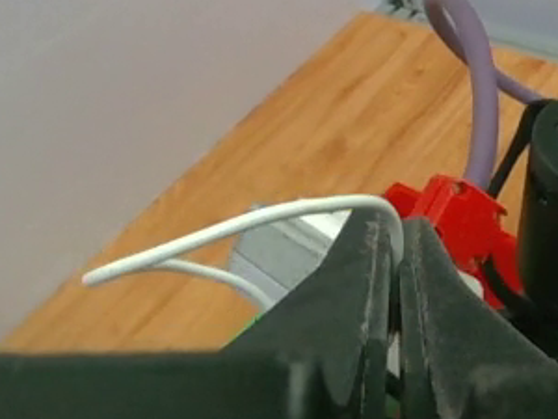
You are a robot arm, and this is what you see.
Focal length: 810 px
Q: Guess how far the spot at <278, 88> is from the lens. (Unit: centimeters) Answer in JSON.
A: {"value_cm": 102.9}
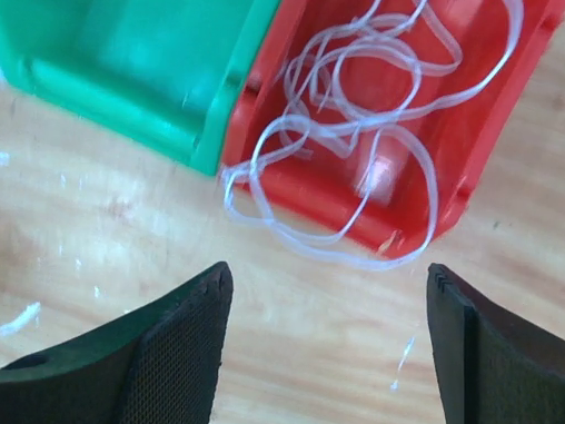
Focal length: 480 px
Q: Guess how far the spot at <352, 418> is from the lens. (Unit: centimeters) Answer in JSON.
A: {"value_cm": 34.1}
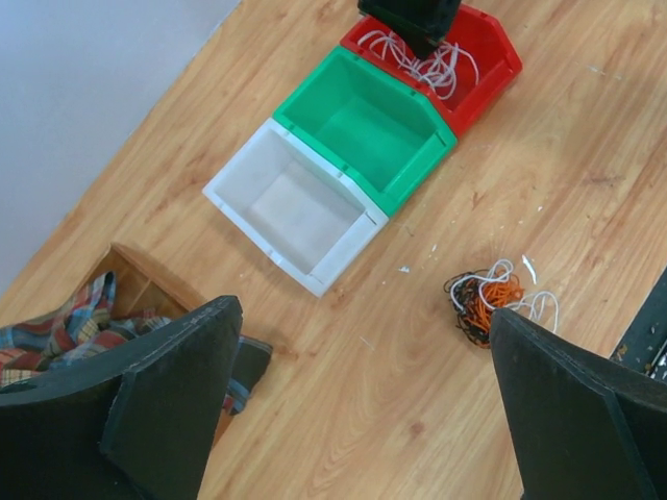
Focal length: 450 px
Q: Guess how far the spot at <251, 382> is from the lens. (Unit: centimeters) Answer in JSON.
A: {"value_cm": 45.1}
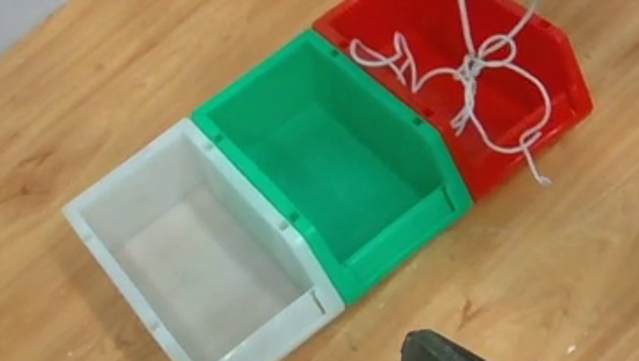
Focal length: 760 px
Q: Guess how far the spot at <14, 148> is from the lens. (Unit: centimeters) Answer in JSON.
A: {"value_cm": 67.6}
